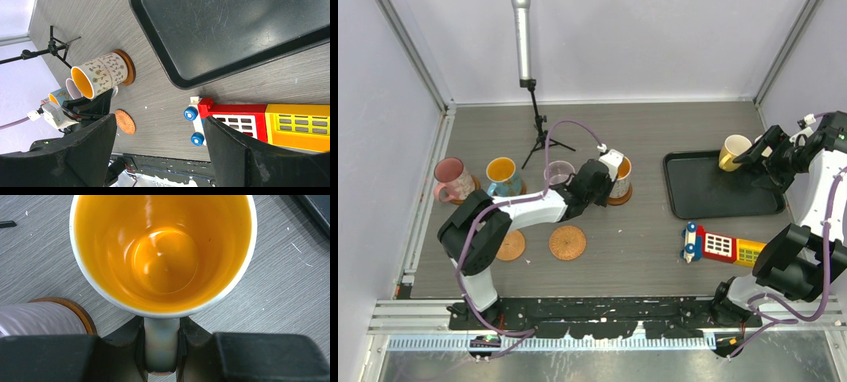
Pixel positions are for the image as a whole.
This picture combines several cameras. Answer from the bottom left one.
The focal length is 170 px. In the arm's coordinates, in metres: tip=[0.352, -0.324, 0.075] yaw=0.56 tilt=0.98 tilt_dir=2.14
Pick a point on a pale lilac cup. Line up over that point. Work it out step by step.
Pale lilac cup: pixel (35, 317)
Spot straight below the gripper: (162, 309)
Gap right in the image ≈ -0.106 m
Gap up in the image ≈ -0.007 m
Image right, in the arm's axes = (cos(yaw), sin(yaw)) = (cos(0.56), sin(0.56)) = (0.847, 0.531)
Image up, in the arm's axes = (-sin(yaw), cos(yaw)) = (-0.531, 0.847)
Move = gap right × image right + gap up × image up = -0.106 × (0.847, 0.531) + (-0.007) × (-0.531, 0.847) = (-0.086, -0.062) m
Target = tip + move = (0.352, -0.324) + (-0.086, -0.062) = (0.266, -0.386) m
Distance to move = √((-0.086)² + (-0.062)²) = 0.106 m
Lined up before moving (within 0.02 m)? 0.106 ≥ 0.02, so no
